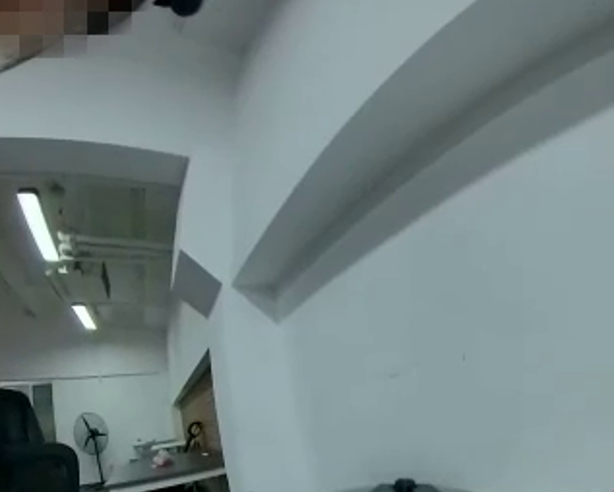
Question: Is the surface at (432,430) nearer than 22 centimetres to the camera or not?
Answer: Nope

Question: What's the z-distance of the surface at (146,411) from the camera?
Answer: It's about 420.9 centimetres away.

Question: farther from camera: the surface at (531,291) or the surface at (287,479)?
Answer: The surface at (287,479) sits farther back.

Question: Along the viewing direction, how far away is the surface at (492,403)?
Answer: Roughly 33.8 centimetres.

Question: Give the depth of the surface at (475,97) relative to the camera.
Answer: Looks like 48.2 centimetres.

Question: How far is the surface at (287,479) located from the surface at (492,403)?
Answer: 80.9 centimetres

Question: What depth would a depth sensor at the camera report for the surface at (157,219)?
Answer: 332.1 centimetres from the camera.

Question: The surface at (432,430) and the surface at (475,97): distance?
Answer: About 63.1 centimetres.

